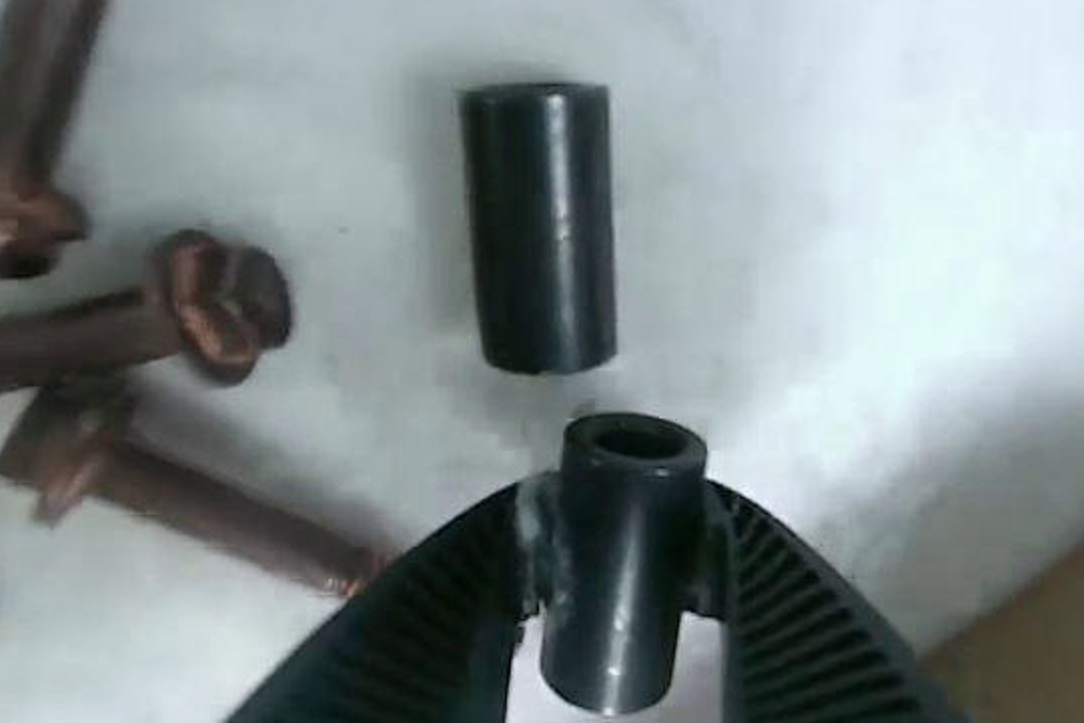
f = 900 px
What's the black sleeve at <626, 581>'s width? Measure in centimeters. It measures about 2.2 centimeters.
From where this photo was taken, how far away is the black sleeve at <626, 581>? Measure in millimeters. About 114 millimeters from the camera.
